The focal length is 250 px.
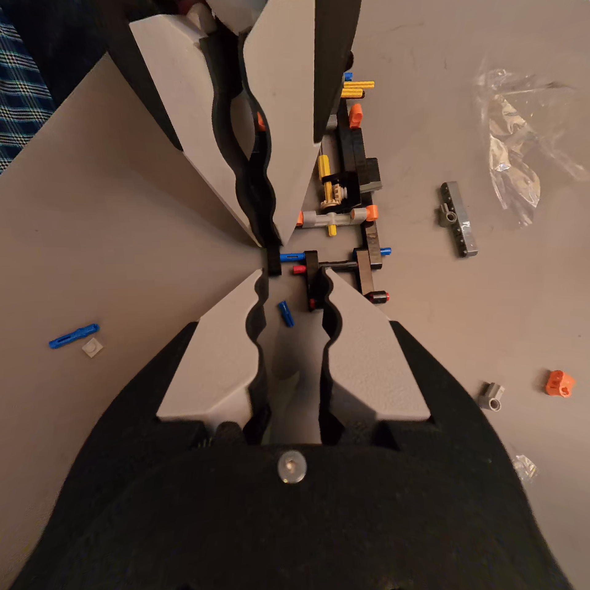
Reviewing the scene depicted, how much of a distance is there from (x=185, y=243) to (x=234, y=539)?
0.494ft

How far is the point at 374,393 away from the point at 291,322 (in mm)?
86

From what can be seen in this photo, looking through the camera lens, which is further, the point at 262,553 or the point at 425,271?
the point at 425,271

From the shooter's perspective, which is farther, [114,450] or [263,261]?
[263,261]

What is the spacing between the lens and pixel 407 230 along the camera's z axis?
0.561 ft

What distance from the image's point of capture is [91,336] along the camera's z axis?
0.467 feet

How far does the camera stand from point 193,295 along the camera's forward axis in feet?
0.498

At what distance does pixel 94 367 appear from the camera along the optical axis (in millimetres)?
139

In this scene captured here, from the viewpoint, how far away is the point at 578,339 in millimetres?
163

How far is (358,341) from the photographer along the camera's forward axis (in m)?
0.084

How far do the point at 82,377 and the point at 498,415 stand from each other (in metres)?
0.244

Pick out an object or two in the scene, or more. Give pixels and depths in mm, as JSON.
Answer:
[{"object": "long blue pin", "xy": [73, 335], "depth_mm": 137}, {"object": "assembly", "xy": [314, 287], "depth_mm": 152}, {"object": "orange connector", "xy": [558, 383], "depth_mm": 149}, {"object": "loose blue pin", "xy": [285, 314], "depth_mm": 148}, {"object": "grey plate", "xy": [92, 347], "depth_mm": 137}, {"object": "grey beam", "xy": [458, 220], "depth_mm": 167}]

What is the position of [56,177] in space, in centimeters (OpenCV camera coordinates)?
(-15.4, -7.6, 16.0)

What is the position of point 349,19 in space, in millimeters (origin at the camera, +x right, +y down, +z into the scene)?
(17, -84, 76)

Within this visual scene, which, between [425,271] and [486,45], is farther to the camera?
[486,45]

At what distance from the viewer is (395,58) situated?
7.91 inches

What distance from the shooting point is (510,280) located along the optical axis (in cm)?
16.8

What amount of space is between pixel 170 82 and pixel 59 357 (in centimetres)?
15.1
